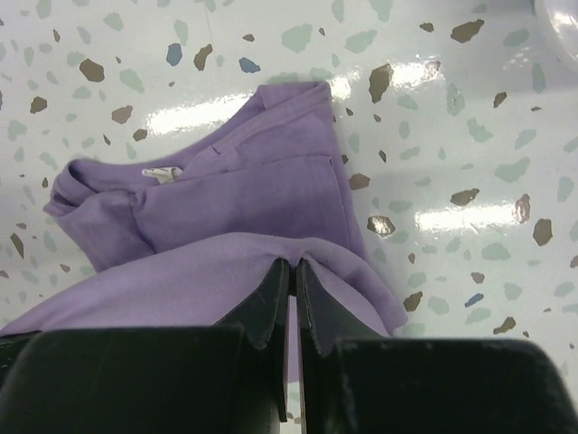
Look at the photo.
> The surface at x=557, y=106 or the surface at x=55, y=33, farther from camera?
The surface at x=55, y=33.
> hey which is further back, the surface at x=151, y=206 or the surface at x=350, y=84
The surface at x=151, y=206.
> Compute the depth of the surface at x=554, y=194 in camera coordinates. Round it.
24 cm.
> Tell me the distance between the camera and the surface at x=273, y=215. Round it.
28 cm.
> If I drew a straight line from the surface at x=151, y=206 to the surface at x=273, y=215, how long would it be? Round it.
10 cm.
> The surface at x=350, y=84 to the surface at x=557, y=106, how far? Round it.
13 cm.
